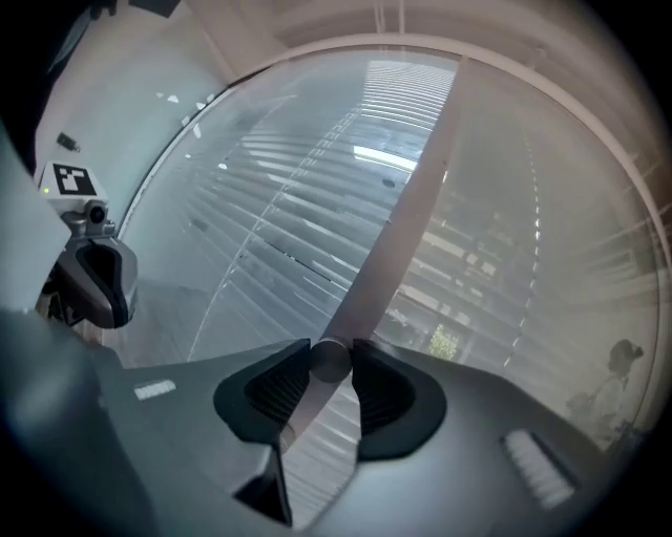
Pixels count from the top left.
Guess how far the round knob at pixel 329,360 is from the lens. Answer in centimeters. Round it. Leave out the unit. 10
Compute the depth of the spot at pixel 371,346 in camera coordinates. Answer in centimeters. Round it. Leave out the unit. 8
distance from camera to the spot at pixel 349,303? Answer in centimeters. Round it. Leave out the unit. 11
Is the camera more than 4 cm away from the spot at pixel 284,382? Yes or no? yes
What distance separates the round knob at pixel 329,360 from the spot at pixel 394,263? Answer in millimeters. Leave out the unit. 81
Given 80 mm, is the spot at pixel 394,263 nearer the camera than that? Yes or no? no
